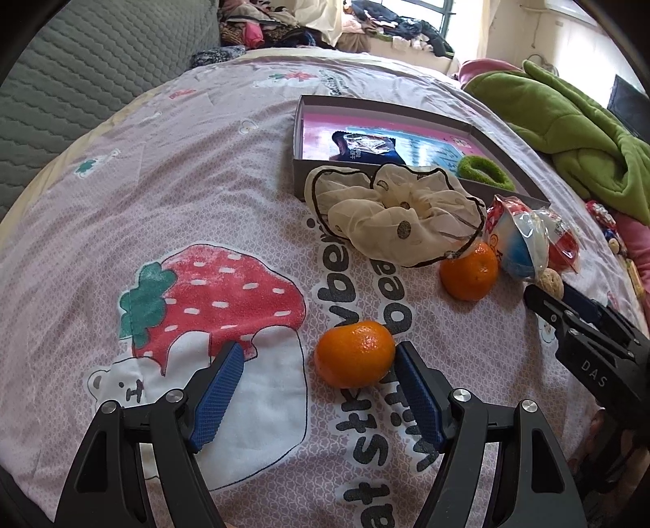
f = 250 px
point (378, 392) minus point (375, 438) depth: 2.2 cm
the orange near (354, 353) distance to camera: 10.2 cm
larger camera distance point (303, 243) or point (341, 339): point (303, 243)
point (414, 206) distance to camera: 14.3 cm
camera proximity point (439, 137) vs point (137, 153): point (137, 153)
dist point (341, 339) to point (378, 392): 4.1 cm
